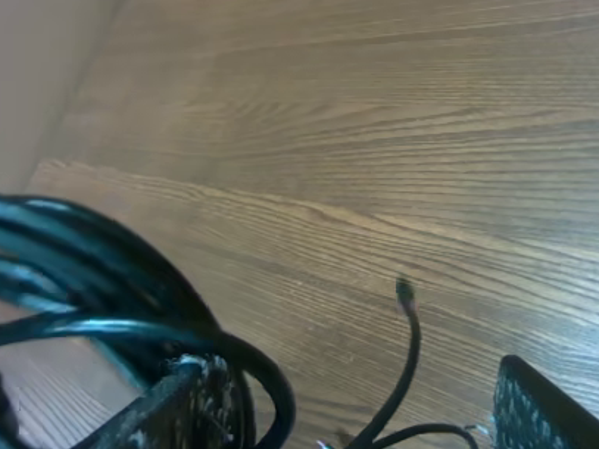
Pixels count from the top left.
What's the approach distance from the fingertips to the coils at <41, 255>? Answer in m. 0.016m.
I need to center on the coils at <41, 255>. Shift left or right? Left.
